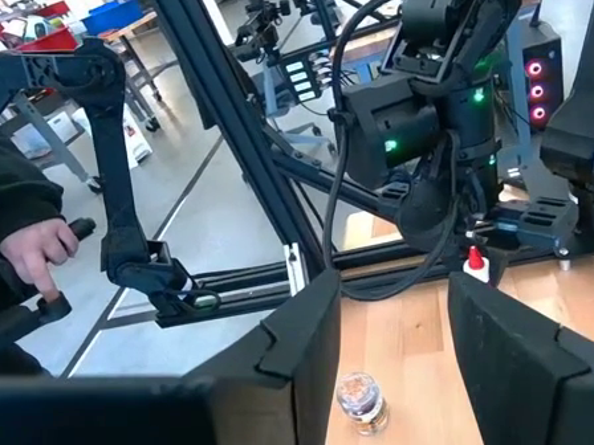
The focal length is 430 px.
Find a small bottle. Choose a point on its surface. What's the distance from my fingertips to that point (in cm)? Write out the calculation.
Where the fingertips would meet: pixel (400, 290), depth ~ 10.9 cm
Small bottle: pixel (362, 400), depth ~ 40.9 cm
Ahead = object depth - fingertip depth = 40.9 - 10.9 = 30.0 cm
Right of the fingertips ~ -0.7 cm
Down from the fingertips ~ 15.7 cm
Straight-line distance = sqrt(ahead**2 + right**2 + down**2) = sqrt(30.0**2 + (-0.7)**2 + 15.7**2) = 33.9 cm
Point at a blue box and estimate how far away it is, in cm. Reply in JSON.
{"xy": [114, 15], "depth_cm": 425.4}
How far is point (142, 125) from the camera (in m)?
4.45
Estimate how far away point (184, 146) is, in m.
3.99
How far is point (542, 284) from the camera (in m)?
0.51
